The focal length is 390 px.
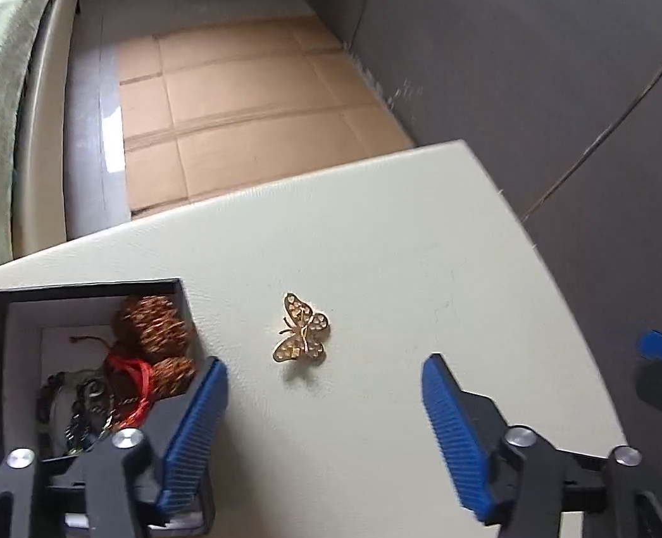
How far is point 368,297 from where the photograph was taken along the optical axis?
0.250 metres

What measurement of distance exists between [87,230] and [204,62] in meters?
0.601

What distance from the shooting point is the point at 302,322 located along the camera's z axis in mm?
229

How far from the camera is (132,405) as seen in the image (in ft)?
0.570

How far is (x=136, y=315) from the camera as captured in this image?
0.155m

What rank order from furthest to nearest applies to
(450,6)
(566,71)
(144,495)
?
(450,6), (566,71), (144,495)

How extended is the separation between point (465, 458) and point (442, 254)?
211mm

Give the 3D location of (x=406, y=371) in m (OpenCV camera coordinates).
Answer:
(0.047, 0.064, 0.234)

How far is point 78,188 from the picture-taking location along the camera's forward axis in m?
0.725

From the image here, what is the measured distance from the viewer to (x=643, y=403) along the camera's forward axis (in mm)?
504

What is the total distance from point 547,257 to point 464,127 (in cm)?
33.4

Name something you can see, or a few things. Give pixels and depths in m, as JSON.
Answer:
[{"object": "gold butterfly brooch", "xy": [301, 337], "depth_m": 0.226}]

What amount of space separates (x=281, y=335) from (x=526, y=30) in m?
0.680

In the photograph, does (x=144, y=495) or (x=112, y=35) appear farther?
(x=112, y=35)

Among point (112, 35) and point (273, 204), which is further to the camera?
point (112, 35)

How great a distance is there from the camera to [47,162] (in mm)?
519

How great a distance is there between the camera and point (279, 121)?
35.97 inches

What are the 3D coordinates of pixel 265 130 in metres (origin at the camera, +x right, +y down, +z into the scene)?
(-0.158, -0.336, 0.892)
